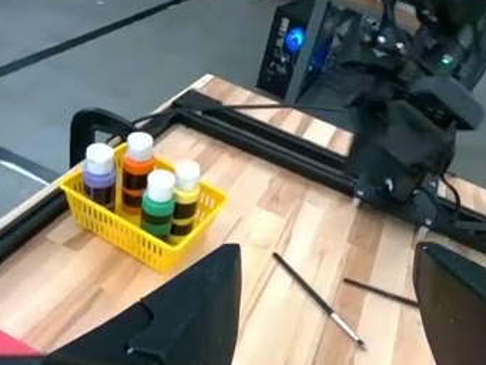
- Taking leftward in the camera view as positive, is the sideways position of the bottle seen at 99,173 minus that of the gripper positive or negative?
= positive
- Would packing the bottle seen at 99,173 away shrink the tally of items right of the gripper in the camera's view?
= no
